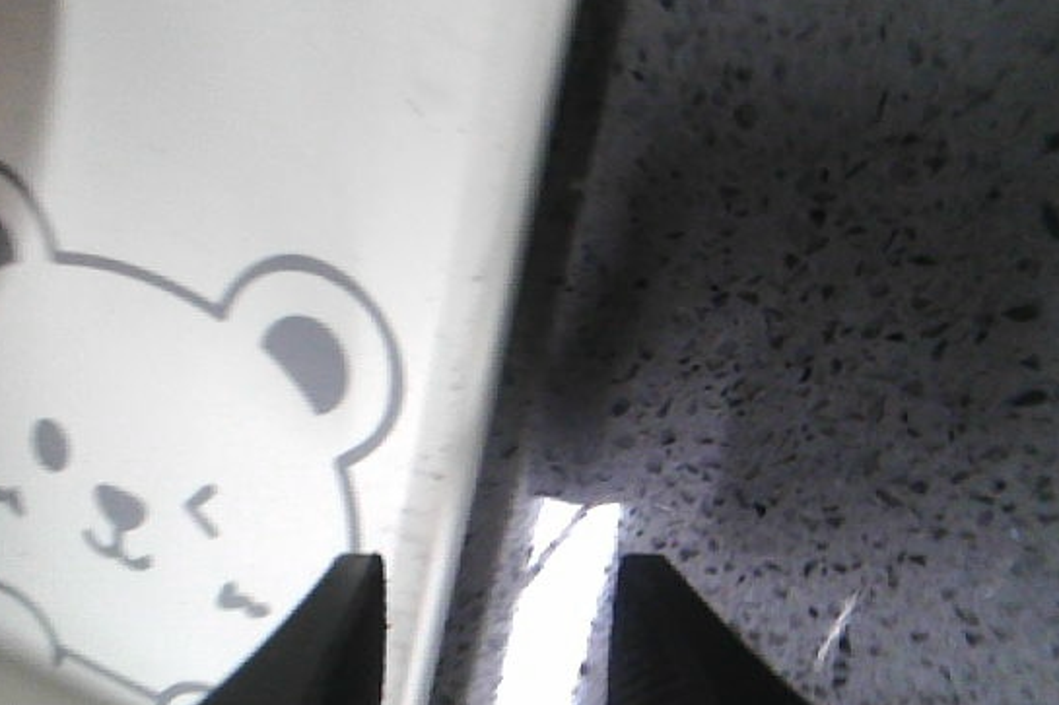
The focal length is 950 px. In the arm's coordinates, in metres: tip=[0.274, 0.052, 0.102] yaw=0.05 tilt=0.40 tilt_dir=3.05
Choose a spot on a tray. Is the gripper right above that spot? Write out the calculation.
Tray: at (269, 183)
Where the gripper would land: (568, 533)
Gap right in the picture ~ -0.052 m
Gap up in the picture ~ 0.049 m
Picture right, in the arm's axes = (cos(yaw), sin(yaw)) = (cos(0.05), sin(0.05)) = (0.999, 0.050)
Picture up, in the arm's axes = (-sin(yaw), cos(yaw)) = (-0.050, 0.999)
Move = gap right * picture right + gap up * picture up = -0.052 * (0.999, 0.050) + 0.049 * (-0.050, 0.999) = (-0.054, 0.046) m
New position = tip + move = (0.274, 0.052) + (-0.054, 0.046) = (0.220, 0.098) m
Distance to move = sqrt((-0.054)**2 + 0.046**2) = 0.071 m
Lined up (within 0.02 m)? 0.071 >= 0.02, so no
